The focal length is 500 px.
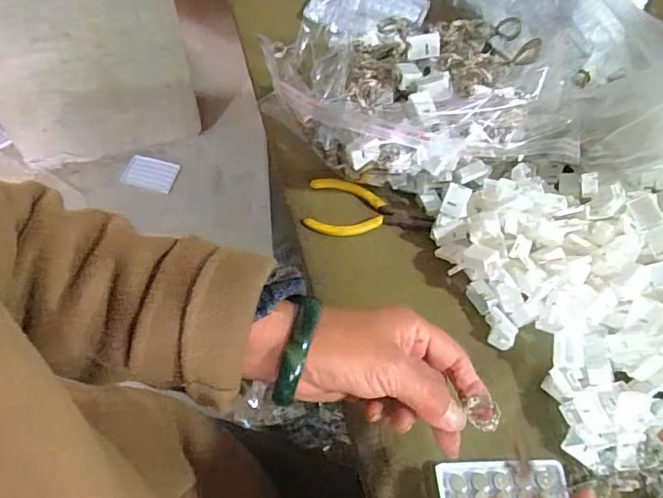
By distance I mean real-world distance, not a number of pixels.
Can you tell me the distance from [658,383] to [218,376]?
31.8 centimetres

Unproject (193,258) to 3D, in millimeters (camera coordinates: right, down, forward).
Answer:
(-84, 6, 302)

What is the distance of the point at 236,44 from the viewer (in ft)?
4.871

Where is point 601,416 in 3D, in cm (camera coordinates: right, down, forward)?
(19.2, 11.9, 35.3)

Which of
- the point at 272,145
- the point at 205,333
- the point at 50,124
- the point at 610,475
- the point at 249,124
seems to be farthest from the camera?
the point at 249,124

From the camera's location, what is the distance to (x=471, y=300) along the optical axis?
1.383 feet

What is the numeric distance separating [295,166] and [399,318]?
214 millimetres

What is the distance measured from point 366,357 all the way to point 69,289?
0.577ft

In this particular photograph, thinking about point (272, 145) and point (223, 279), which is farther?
point (272, 145)

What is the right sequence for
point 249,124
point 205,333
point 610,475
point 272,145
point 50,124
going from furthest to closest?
1. point 249,124
2. point 50,124
3. point 272,145
4. point 610,475
5. point 205,333

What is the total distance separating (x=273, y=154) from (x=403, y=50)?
0.551 ft

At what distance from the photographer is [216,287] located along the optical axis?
11.15 inches

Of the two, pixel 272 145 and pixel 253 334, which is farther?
pixel 272 145

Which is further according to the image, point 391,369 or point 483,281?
point 483,281

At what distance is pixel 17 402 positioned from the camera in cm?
18.1

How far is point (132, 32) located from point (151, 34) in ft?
0.122

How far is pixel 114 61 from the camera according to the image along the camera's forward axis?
1.060 m

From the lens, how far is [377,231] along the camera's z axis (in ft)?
1.458

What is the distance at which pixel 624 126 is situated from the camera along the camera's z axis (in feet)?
1.268

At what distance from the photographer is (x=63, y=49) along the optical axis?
101.3cm

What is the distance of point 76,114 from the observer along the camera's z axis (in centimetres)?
113.6

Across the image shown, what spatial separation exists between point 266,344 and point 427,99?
0.739ft

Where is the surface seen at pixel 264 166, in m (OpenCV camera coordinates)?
(-0.189, -0.232, 1.406)
